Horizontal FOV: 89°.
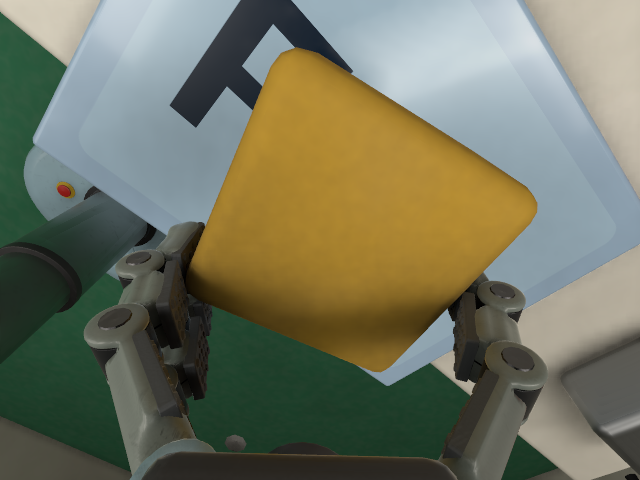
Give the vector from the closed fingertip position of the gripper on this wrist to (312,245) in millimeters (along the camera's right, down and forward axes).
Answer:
(-5, -9, -45)

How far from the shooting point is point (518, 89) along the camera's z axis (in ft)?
0.859

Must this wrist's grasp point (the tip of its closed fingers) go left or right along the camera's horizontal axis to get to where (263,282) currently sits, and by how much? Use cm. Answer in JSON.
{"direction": "left", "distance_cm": 2.1}

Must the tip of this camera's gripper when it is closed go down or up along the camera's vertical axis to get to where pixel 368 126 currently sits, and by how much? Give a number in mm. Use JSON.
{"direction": "up", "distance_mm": 40}

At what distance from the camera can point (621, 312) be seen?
397 mm

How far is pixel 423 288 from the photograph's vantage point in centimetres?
10.7

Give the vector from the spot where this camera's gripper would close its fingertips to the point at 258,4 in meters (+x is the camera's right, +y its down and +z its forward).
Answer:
(-0.047, -0.182, 0.090)

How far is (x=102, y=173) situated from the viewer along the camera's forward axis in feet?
0.997

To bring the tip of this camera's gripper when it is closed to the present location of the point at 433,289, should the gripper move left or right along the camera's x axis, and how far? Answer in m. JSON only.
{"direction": "right", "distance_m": 0.035}

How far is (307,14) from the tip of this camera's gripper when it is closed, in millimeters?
200

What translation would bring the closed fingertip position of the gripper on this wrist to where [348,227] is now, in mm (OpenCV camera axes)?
(6, -15, -48)

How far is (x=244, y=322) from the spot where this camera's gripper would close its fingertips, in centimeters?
138.6

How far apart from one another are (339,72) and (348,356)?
0.318 ft

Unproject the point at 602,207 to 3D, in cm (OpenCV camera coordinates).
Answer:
(27.3, -3.1, 31.4)

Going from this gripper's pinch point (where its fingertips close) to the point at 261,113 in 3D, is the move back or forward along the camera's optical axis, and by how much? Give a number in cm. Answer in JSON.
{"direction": "back", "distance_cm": 6.1}

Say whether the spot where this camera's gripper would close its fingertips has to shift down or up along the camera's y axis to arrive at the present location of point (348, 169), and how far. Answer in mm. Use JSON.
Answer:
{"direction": "up", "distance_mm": 30}

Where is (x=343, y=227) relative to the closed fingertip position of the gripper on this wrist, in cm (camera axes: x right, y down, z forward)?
(0.5, -1.5, -4.8)

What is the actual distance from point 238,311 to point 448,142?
8.7cm

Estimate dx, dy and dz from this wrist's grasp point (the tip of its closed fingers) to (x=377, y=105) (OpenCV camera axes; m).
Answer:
(0.012, -0.045, -0.063)

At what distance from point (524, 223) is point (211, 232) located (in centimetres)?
9.4
